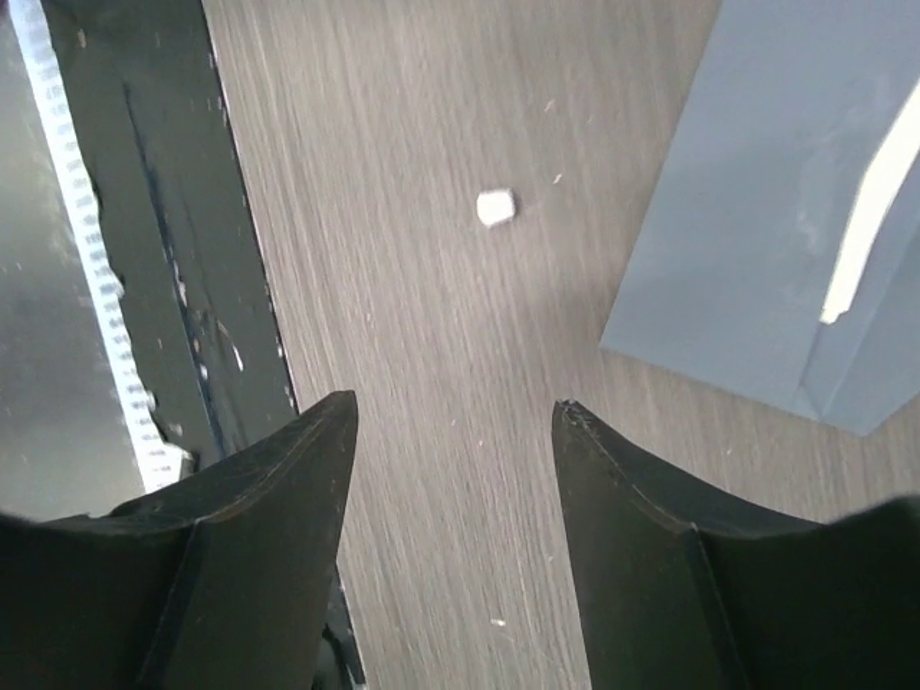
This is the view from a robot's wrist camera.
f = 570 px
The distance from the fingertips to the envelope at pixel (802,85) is 221 millimeters.
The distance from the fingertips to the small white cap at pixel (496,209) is 156 millimeters.
